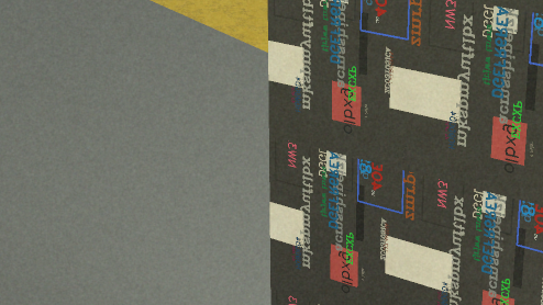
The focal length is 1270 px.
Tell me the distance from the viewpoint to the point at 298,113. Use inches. around 16.1 inches
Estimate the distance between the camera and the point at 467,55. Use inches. around 14.3 inches
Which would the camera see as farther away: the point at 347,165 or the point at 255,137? the point at 255,137
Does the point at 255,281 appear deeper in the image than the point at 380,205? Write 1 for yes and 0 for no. 1
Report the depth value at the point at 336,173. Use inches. around 16.0 inches
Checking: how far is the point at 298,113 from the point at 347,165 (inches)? around 0.9 inches
